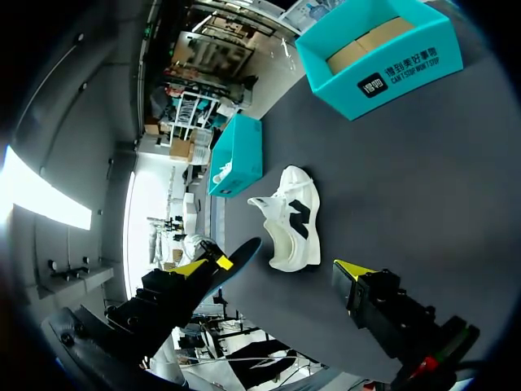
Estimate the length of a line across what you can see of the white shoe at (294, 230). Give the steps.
True size ≈ 21.3 cm
Edges: (279, 187), (306, 265)
Size in the image = √((306 − 279)² + (265 − 187)²) = 83 px
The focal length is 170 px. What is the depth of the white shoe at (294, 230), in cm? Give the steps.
Depth = focal length × true size / size in the image = 170 × 21.3 / 83 = 43.6 cm
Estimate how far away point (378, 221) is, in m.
0.295
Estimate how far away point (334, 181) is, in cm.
40.1
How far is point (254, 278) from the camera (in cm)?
67.7
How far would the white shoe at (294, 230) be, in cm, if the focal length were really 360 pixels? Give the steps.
Depth = focal length × true size / size in the image = 360 × 21.3 / 83 = 92.4 cm
